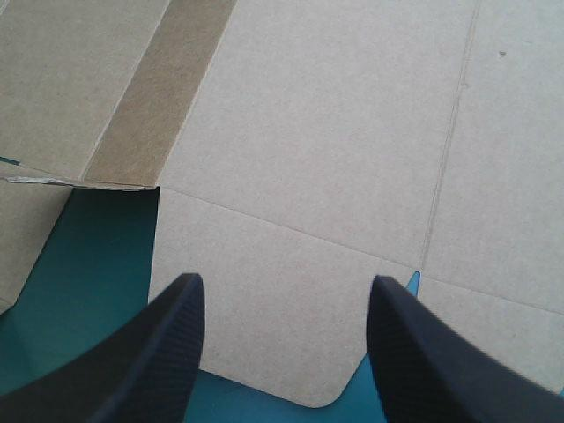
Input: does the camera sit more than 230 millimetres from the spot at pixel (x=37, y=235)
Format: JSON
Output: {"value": true}
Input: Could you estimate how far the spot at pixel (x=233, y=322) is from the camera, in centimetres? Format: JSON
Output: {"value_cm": 27.5}
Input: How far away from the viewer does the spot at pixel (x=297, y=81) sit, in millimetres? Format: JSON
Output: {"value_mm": 343}
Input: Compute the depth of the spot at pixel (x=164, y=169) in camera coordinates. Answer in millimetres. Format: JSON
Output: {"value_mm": 307}
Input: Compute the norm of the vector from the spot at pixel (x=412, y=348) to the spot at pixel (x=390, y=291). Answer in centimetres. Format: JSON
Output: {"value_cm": 2.1}
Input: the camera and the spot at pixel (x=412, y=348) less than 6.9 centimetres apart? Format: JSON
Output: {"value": false}
